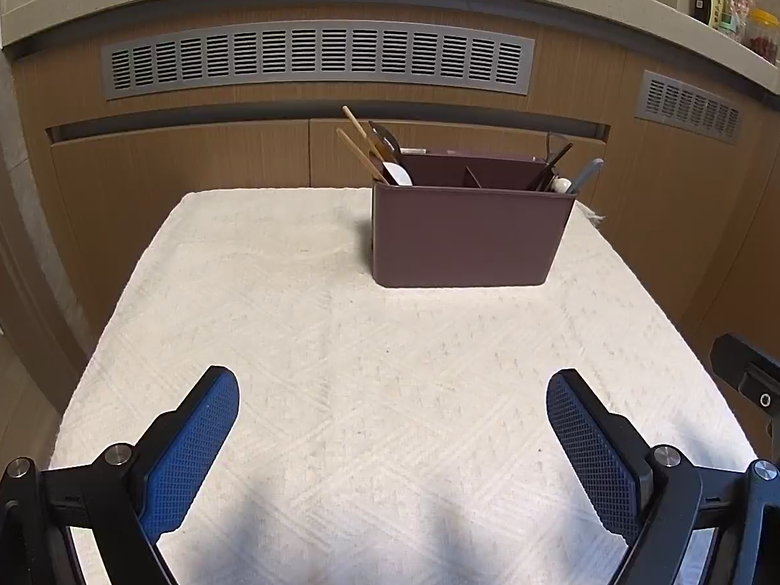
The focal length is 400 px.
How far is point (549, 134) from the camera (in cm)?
53.0
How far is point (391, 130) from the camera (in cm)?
51.4
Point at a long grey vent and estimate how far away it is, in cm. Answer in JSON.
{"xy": [293, 51], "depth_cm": 44.2}
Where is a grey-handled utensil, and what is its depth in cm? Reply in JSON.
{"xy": [593, 165], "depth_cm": 30.8}
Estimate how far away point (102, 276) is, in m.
0.600
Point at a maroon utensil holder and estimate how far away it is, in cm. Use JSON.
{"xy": [467, 227], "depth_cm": 34.0}
